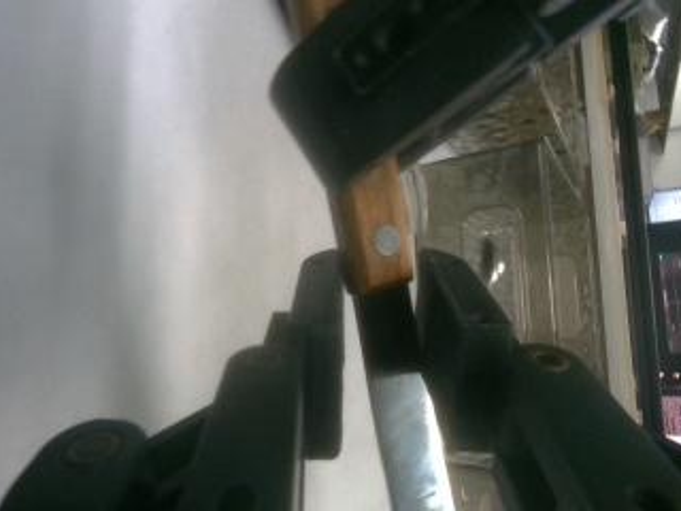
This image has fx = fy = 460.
[request] At which pixel can you see the steel blade, and how far away, in millimetres?
[reply] (405, 426), 84 mm
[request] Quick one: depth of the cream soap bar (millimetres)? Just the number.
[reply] not visible
